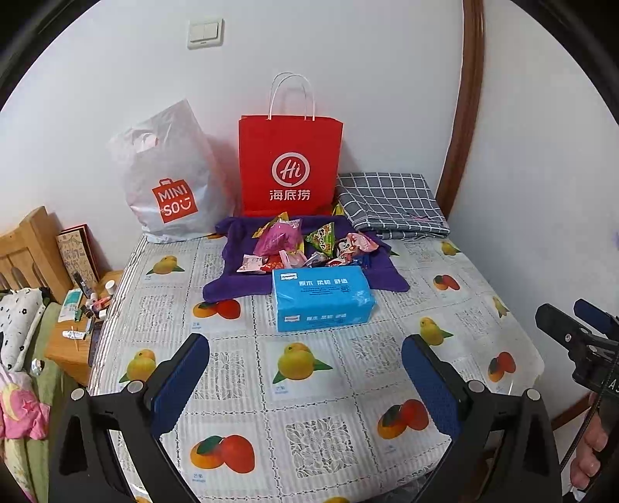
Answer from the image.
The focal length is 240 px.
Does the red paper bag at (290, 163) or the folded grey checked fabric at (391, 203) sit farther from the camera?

folded grey checked fabric

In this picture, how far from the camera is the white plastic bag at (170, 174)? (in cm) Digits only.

40.4

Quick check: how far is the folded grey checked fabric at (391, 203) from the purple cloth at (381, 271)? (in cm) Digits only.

28.9

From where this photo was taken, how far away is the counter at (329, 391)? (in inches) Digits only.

11.7

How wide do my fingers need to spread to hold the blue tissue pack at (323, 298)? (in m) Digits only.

0.102

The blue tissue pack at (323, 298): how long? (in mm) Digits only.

153

